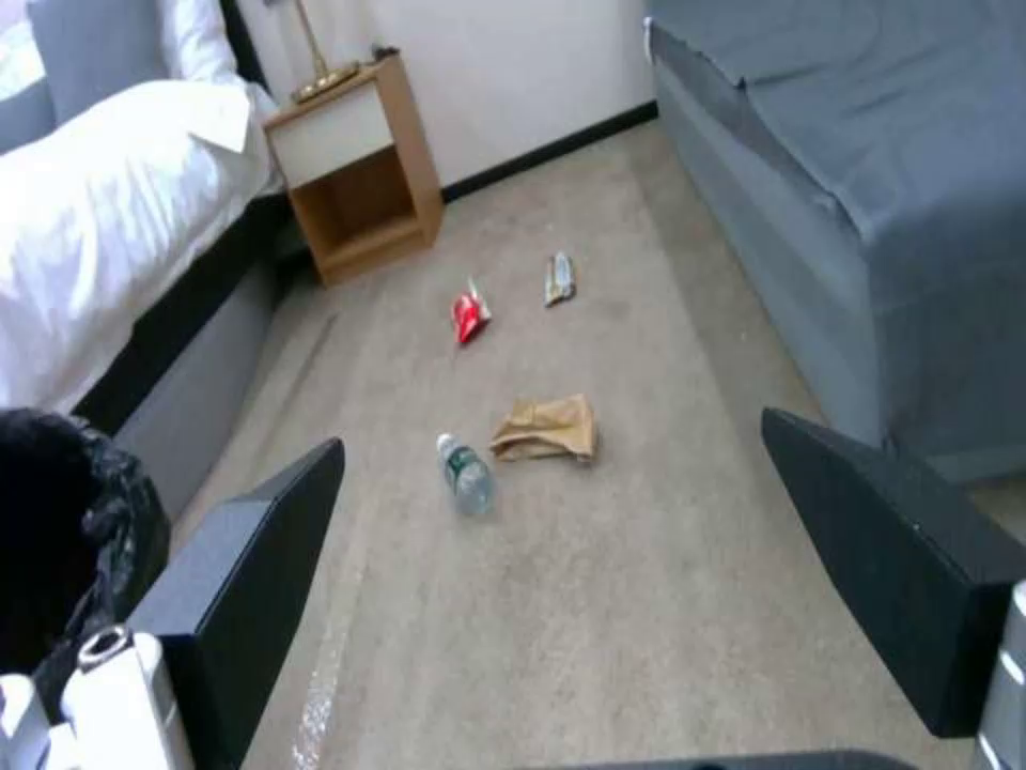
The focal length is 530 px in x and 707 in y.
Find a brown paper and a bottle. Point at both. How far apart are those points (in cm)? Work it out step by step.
Brown paper: at (550, 429), depth: about 84.9 cm
Bottle: at (468, 477), depth: about 80.9 cm
Offset across the image: about 13.9 cm
Depth offset = 84.9 - 80.9 = 4.0 cm
Straight-line distance = sqrt(offset across the image^2 + depth offset^2) = sqrt(13.9^2 + 4.0^2) = 14.5 cm
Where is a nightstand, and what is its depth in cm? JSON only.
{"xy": [351, 151], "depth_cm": 162.8}
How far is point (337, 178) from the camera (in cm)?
195.4
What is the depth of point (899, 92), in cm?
57.7
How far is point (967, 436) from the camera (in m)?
0.493
